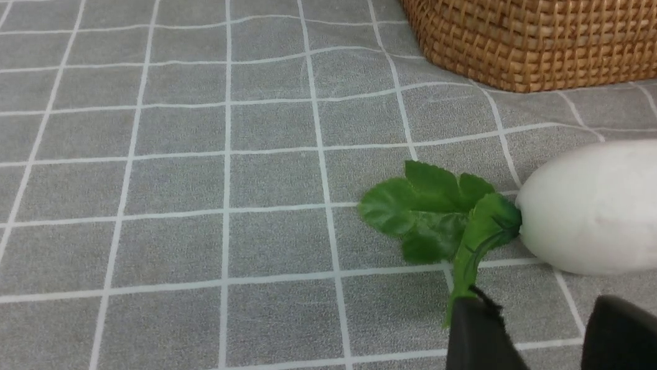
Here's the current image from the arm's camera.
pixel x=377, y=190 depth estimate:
25.8 centimeters
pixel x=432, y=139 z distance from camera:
30.9 centimeters
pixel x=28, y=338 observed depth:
22.2 centimeters
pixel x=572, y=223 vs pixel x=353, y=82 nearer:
Pixel x=572, y=223
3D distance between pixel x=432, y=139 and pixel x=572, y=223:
10.3 centimeters
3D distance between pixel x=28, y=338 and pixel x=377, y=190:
15.8 centimeters
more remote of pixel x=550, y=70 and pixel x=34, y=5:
Pixel x=34, y=5
